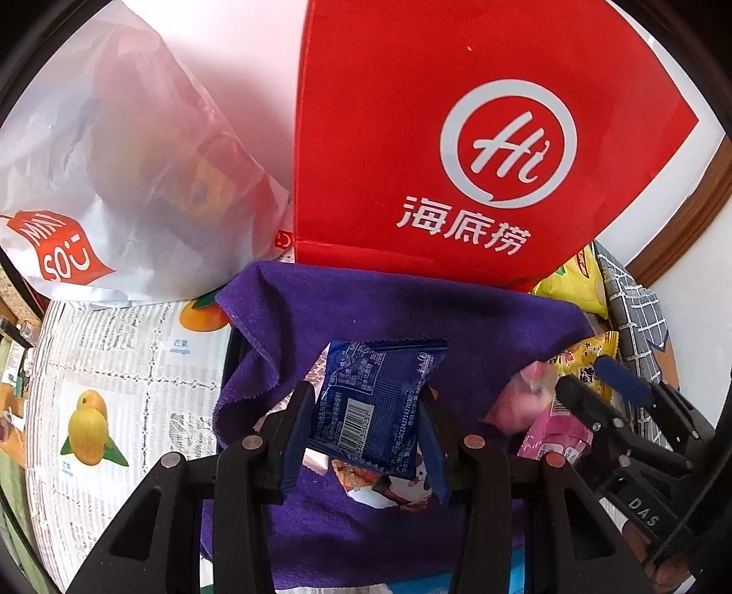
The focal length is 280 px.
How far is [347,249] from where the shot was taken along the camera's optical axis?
194 millimetres

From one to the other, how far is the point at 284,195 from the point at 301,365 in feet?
0.51

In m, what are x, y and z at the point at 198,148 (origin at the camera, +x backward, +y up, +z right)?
(-0.119, 0.097, -0.093)

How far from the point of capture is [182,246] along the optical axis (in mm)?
141

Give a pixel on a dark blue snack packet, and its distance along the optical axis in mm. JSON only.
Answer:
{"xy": [375, 407], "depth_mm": 107}

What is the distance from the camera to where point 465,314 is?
0.764 ft

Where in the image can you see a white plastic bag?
[114,160]

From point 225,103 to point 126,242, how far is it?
154 mm

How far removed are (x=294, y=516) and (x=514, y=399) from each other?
173mm

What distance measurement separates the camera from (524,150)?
4.41 inches

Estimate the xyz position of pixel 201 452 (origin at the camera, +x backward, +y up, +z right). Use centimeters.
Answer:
(-15.2, -9.1, -10.8)

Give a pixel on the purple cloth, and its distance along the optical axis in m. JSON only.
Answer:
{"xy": [366, 311], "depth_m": 0.217}

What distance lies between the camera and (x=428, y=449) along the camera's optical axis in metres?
0.08

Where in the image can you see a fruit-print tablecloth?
(114,389)

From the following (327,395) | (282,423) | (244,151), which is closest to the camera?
(282,423)

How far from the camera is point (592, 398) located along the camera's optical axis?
0.359 feet

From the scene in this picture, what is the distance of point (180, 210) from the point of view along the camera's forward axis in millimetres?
125

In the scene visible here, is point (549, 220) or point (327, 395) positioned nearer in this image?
point (327, 395)

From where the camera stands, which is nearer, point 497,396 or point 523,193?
point 523,193

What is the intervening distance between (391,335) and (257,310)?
0.332 feet

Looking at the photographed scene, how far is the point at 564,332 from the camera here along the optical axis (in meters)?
0.24

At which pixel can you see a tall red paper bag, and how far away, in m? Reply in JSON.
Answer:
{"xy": [457, 137], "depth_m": 0.113}
